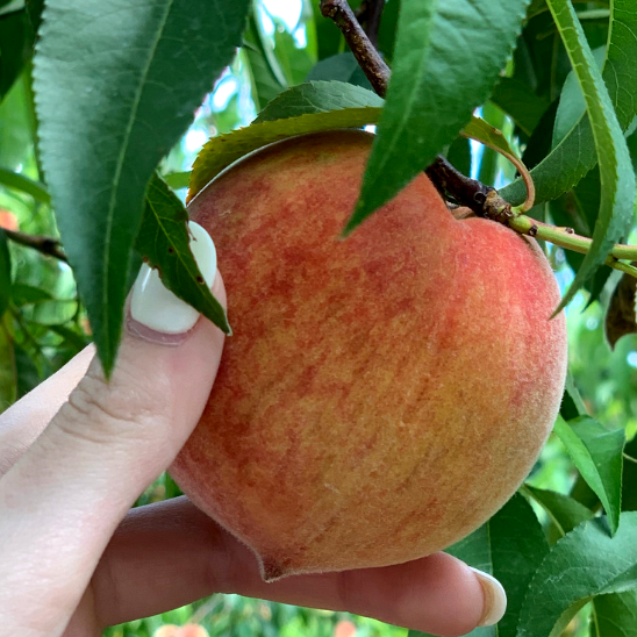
- Quick one: the spot at pixel (81,195) or the spot at pixel (431,248), which is farther out from the camera?
A. the spot at pixel (431,248)
B. the spot at pixel (81,195)
- A
- Figure out whether the spot at pixel (170,68) or the spot at pixel (328,477) is nearer the camera.
A. the spot at pixel (328,477)
B. the spot at pixel (170,68)
- B
- What's the length of the vector from the spot at pixel (81,195) to the ripe peach @ (366,364)?
A. 6 cm
B. 1 cm
C. 3 cm
- A
- In this picture, how far from the camera is the ripe peach @ (366,364)?
A. 23 cm
B. 83 cm
C. 44 cm
D. 156 cm
- A
- How far would I have to move to get from the spot at pixel (431,248) to the spot at pixel (328,477) in a straight line?
A. 10 cm
B. 4 cm
C. 7 cm
- B
